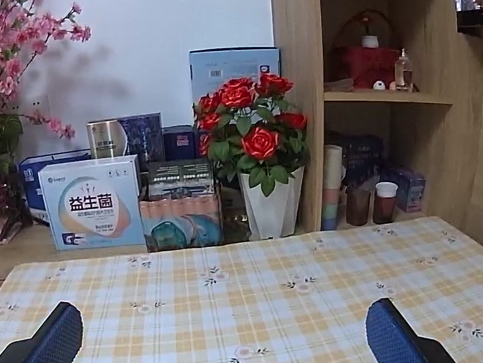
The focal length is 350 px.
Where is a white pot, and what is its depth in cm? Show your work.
Location: (273, 217)
Edge pixels: (246, 207), (298, 201)
Span in pixels = √((298 − 246)² + (207 − 201)²) = 52 px
Physical span ≈ 13.7 cm
Depth = focal length × physical span ÷ span in pixels = 350 × 13.7 ÷ 52 = 92.2 cm
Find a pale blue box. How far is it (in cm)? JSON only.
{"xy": [91, 199], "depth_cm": 89.3}
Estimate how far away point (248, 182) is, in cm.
79.8
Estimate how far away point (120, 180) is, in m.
0.883
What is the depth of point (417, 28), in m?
0.875
